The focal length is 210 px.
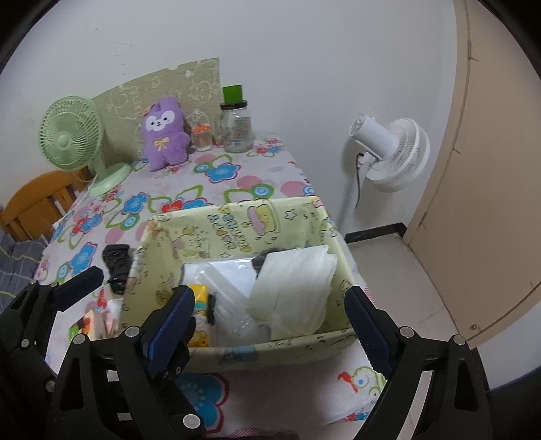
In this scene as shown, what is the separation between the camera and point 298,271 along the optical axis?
0.536 ft

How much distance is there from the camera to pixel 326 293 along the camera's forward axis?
5.50 inches

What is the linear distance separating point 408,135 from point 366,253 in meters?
0.81

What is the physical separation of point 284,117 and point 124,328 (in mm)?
694

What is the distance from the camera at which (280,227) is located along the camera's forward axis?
0.789 feet

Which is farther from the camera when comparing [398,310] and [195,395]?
[398,310]

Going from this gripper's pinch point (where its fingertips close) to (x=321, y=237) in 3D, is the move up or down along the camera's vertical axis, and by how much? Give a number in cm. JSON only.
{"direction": "up", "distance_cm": 3.1}

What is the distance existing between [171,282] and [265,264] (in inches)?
4.69

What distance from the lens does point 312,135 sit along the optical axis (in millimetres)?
684

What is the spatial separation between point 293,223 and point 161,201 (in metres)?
0.31

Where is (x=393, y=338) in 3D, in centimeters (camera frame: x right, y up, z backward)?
(4.9, -4.2, -6.4)

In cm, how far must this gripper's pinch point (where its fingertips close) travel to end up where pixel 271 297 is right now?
3.8

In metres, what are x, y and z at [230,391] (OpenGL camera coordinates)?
(-0.040, -0.166, -0.168)

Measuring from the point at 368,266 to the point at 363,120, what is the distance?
2.768 feet

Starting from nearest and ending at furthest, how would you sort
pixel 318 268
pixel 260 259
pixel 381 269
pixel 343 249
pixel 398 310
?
pixel 318 268
pixel 343 249
pixel 260 259
pixel 398 310
pixel 381 269

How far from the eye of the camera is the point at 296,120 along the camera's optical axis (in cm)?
63.4

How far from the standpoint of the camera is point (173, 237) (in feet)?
0.77

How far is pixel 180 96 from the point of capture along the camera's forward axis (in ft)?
1.63

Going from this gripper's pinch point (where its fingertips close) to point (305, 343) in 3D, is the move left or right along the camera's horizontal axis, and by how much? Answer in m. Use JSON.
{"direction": "right", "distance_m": 0.023}

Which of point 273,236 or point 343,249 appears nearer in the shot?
point 343,249

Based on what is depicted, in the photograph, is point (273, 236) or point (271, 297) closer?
point (271, 297)

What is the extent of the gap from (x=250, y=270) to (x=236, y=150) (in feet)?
1.26

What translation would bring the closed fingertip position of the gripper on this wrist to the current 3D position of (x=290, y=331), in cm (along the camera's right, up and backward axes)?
(1.4, -3.2, -0.3)

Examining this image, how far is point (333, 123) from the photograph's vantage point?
657 millimetres

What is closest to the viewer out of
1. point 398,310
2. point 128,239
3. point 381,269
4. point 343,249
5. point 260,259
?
point 343,249

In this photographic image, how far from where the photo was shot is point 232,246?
25.3cm

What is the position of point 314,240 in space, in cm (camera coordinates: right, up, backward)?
(5.0, -1.0, -22.4)
